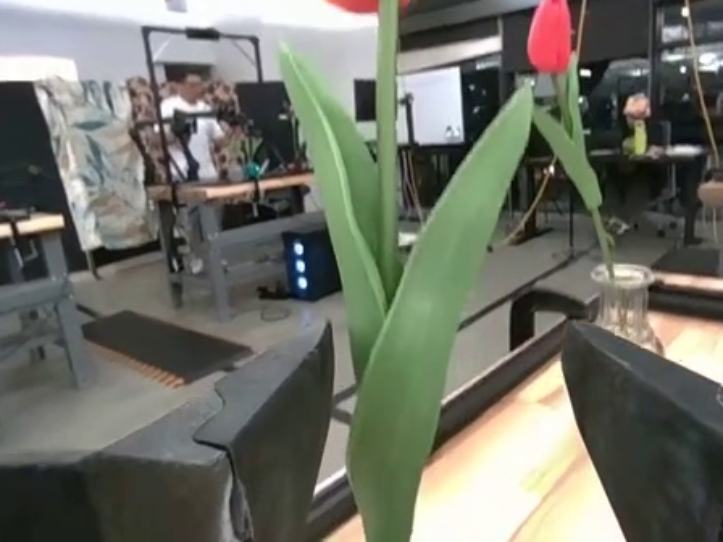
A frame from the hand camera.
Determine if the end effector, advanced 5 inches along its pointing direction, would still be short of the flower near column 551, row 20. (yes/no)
yes

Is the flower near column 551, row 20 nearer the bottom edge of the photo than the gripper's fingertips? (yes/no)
No.

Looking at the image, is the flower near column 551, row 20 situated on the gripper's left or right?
The answer is right.

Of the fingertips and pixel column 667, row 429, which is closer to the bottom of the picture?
Pixel column 667, row 429 is closer to the bottom edge than the fingertips.

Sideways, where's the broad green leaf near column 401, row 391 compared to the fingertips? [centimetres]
Maybe 1.0 centimetres to the left.

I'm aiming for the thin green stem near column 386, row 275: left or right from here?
Easy: left.

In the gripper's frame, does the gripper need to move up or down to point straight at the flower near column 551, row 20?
Move the gripper up.

